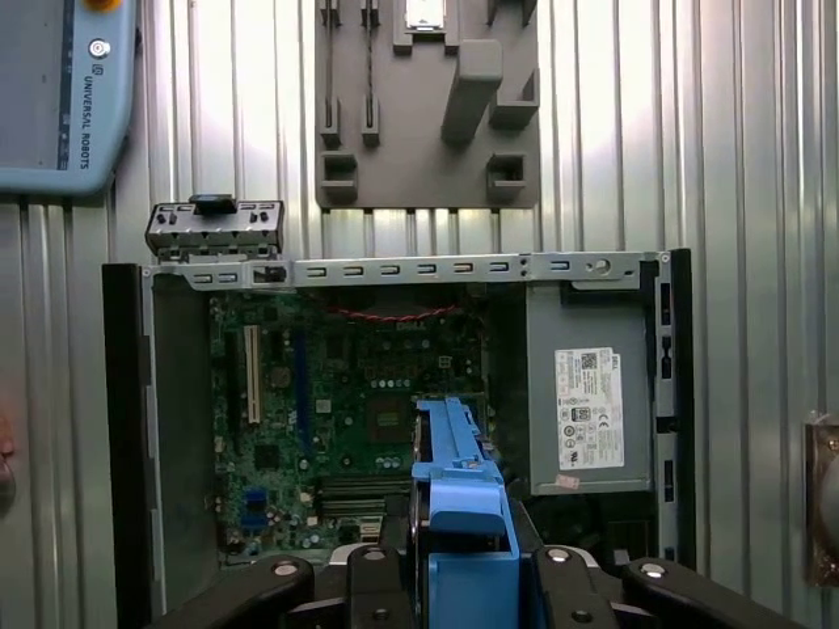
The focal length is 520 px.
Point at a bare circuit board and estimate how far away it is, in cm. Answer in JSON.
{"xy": [319, 385], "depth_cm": 46.6}
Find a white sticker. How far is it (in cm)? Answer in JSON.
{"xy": [590, 402], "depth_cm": 33.2}
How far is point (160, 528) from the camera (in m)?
0.32
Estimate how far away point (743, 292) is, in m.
0.50
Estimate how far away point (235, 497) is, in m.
0.46
